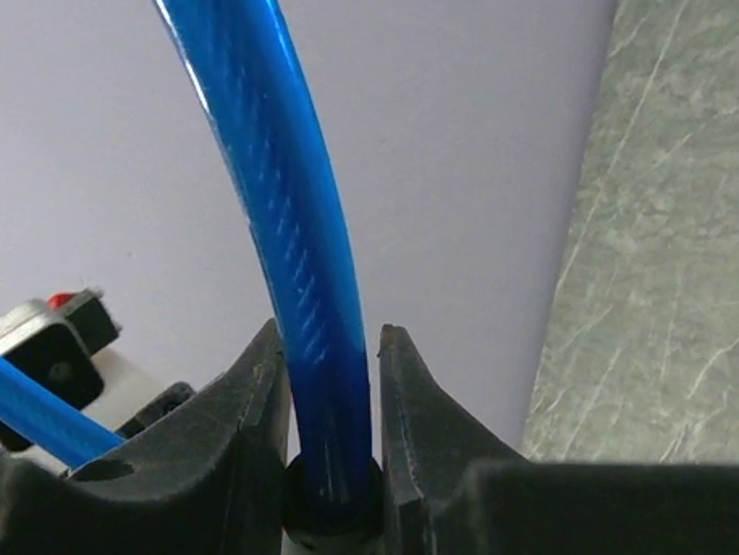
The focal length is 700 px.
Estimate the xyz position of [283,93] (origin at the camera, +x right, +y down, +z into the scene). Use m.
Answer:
(-0.012, -0.025, 0.093)

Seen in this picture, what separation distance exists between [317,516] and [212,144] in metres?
0.565

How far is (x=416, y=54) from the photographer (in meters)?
0.664

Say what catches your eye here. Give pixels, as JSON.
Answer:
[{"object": "blue cable", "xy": [254, 105]}]

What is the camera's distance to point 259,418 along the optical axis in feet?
0.300

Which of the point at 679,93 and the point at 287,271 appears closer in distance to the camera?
the point at 287,271

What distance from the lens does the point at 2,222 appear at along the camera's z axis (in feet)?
2.023

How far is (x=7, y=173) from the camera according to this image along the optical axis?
0.610 m

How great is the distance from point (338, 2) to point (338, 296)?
594mm

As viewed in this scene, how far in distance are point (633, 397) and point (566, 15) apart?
0.378m

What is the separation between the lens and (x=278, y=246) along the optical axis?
101mm

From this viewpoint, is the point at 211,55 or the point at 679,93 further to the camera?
the point at 679,93

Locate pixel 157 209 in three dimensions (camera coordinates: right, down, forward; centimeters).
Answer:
(-19.5, -6.3, 64.2)

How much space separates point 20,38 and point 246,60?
60.3 centimetres

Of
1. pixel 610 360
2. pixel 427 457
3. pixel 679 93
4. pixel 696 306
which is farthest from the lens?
pixel 610 360

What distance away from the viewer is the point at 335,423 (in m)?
0.112

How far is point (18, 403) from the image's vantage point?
0.128 m

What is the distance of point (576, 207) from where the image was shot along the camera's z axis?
0.691 m
